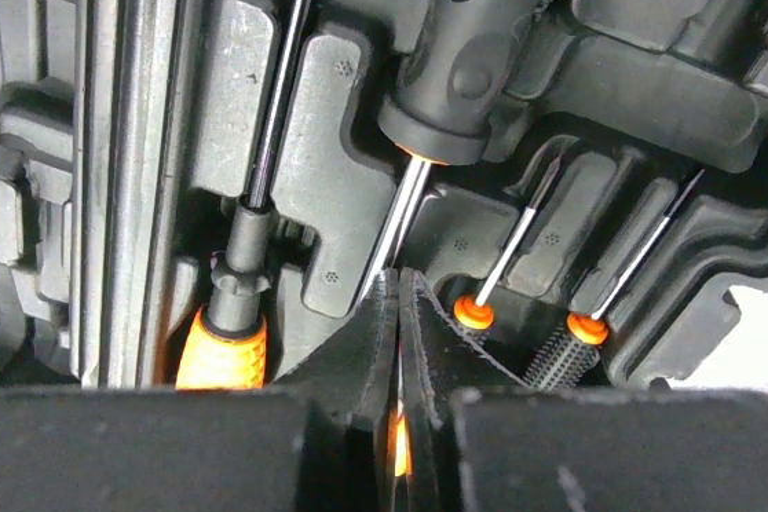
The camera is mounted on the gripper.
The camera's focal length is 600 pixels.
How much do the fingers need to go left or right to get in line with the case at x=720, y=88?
Right: 7.2 centimetres
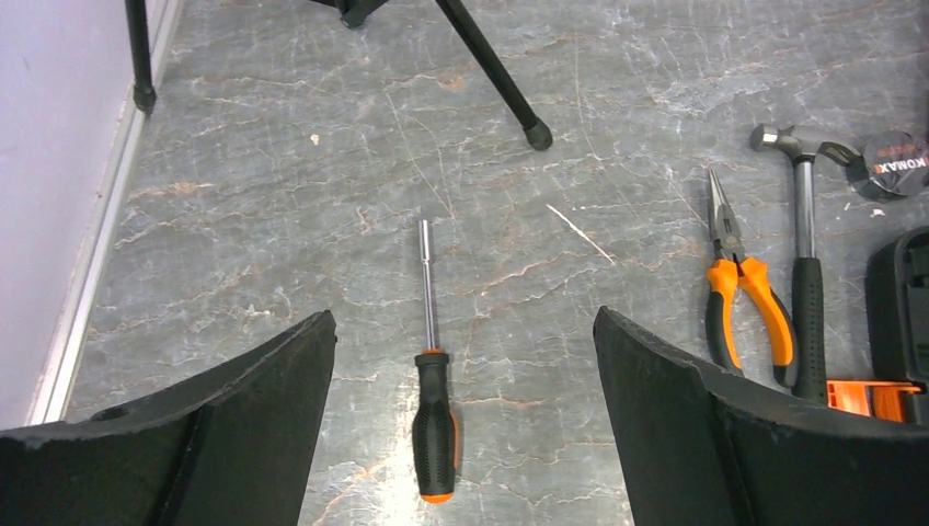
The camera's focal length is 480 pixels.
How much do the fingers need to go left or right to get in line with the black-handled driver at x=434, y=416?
Left: 2.3 centimetres
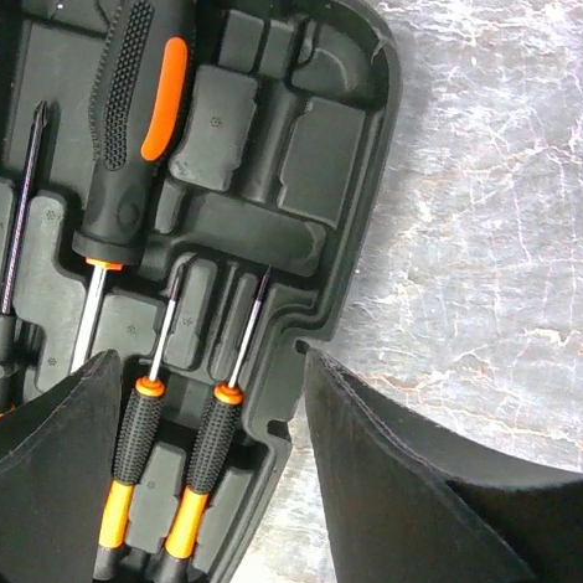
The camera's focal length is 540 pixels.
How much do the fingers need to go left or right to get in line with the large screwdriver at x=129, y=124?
Left: 2.8 centimetres
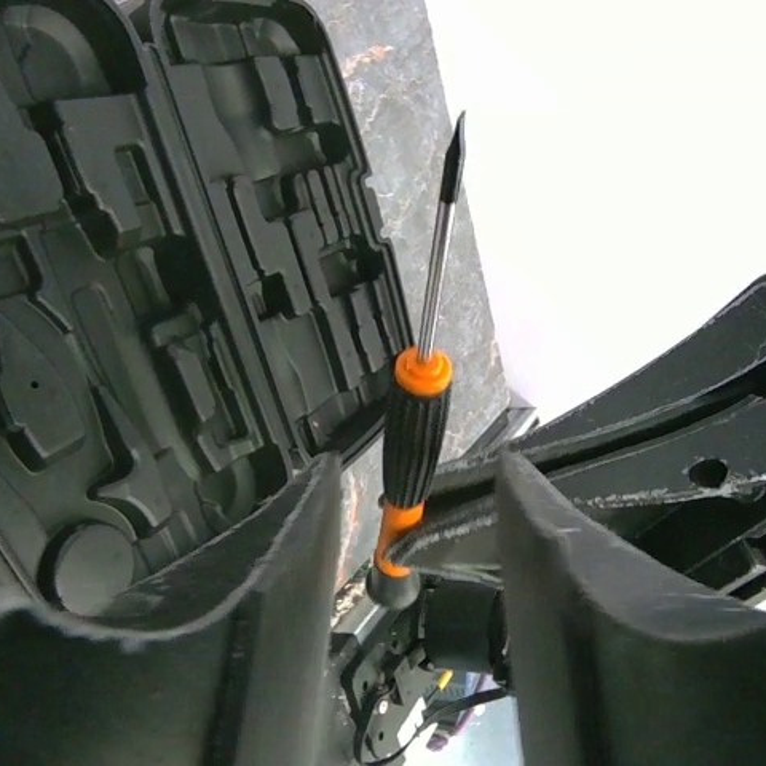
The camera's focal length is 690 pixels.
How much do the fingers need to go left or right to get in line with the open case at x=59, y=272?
Left: 14.5 centimetres
